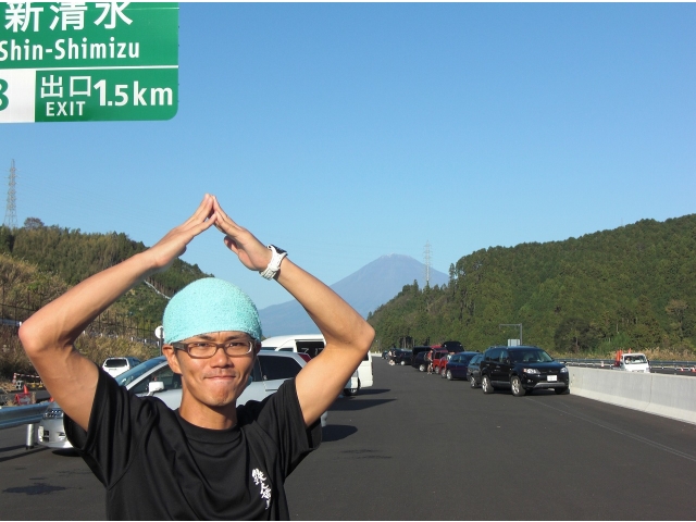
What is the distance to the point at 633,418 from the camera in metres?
19.6

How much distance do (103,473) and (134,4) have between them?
7.38 meters

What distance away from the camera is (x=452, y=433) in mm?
16375

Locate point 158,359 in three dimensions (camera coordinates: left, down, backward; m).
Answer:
(3.16, 1.64, -14.00)

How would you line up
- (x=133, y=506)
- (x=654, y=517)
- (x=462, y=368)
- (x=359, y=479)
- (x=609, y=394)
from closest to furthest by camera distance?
(x=133, y=506) < (x=654, y=517) < (x=359, y=479) < (x=609, y=394) < (x=462, y=368)

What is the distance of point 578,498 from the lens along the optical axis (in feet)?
30.3

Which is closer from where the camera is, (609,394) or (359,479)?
(359,479)

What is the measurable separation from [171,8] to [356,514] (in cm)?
558

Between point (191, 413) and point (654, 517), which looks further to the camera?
point (654, 517)

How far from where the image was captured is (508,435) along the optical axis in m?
15.8

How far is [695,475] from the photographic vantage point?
10.8m

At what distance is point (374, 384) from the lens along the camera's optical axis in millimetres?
39062

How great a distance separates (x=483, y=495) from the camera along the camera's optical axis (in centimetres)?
948

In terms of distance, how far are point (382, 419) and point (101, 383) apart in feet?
58.0

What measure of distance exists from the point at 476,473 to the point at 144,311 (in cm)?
5773

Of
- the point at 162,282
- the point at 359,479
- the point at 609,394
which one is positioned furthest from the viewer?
the point at 162,282

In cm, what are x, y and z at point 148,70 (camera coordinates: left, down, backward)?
(215, -206, -905)

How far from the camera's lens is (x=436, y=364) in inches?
2110

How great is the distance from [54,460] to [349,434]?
580 centimetres

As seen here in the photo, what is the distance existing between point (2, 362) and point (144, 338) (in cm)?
2638

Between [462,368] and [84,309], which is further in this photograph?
[462,368]

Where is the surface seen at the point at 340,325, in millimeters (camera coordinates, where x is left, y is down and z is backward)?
(25, 232, -3016)

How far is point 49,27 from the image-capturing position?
9.27 m
